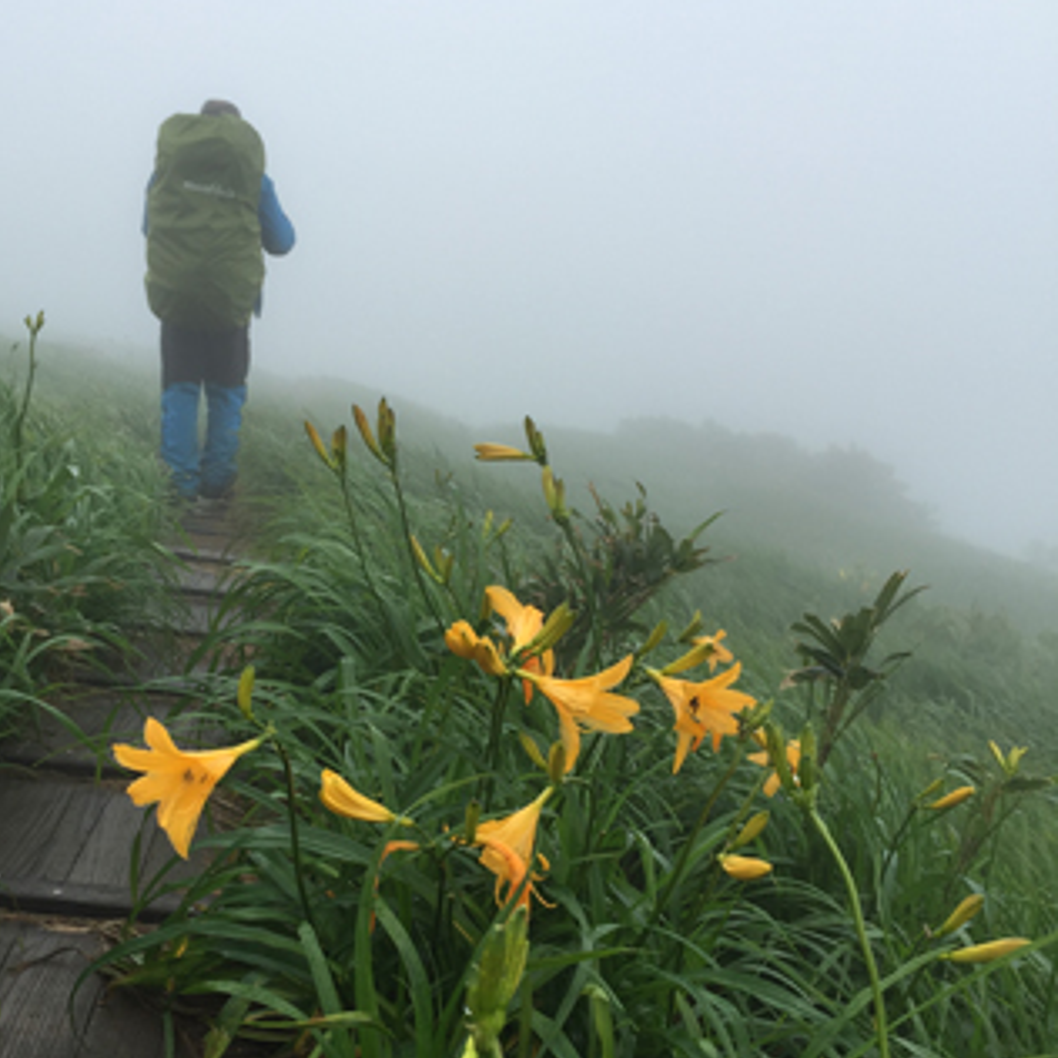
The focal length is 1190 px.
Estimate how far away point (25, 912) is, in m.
1.765
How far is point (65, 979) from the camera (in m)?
1.617
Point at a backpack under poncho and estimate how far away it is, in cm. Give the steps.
Pixel: (205, 222)
Edges: (202, 326), (209, 115)
Size in pixels = √((209 − 202)² + (326 − 115)²) = 211 px
True size ≈ 83.4 cm
Depth = focal length × true size ÷ size in pixels = 1190 × 83.4 ÷ 211 = 470.4 cm
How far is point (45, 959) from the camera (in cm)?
165.5
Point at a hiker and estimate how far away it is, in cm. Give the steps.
Pixel: (209, 282)
Edges: (195, 497), (215, 102)
Size in pixels = √((215 − 195)² + (497 − 102)²) = 396 px
True size ≈ 157.2 cm
Depth = focal length × true size ÷ size in pixels = 1190 × 157.2 ÷ 396 = 472.4 cm
